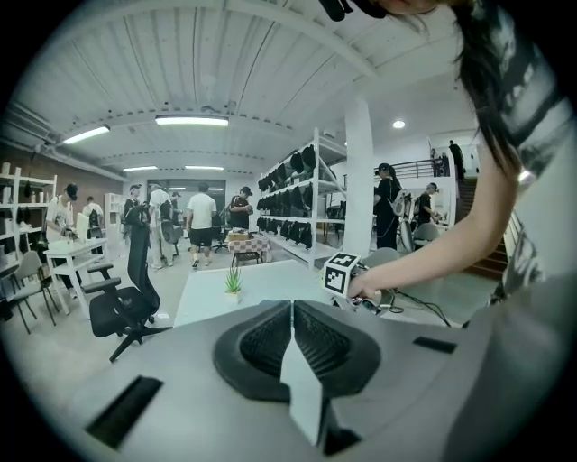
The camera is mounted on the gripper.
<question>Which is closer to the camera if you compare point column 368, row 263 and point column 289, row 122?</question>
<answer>point column 368, row 263</answer>
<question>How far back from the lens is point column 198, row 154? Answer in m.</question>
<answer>3.46</answer>
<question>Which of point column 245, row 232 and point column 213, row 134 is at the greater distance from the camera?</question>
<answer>point column 213, row 134</answer>
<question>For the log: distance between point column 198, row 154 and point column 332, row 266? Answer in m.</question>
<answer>5.00</answer>
